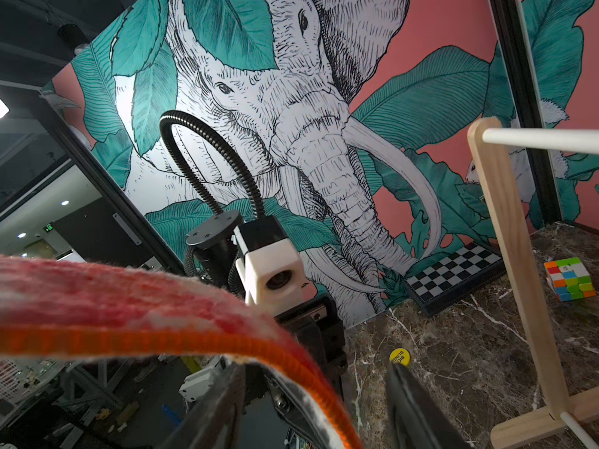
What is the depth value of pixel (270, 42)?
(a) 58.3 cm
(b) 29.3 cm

(a)

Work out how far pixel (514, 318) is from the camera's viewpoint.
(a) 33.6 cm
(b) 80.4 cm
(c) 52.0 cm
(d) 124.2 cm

(c)

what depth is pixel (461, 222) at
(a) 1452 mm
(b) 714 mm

(b)

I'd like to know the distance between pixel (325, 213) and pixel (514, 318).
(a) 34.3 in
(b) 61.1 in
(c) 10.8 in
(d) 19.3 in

(d)

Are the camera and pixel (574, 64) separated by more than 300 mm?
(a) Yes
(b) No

(a)

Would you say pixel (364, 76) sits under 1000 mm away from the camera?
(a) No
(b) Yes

(b)

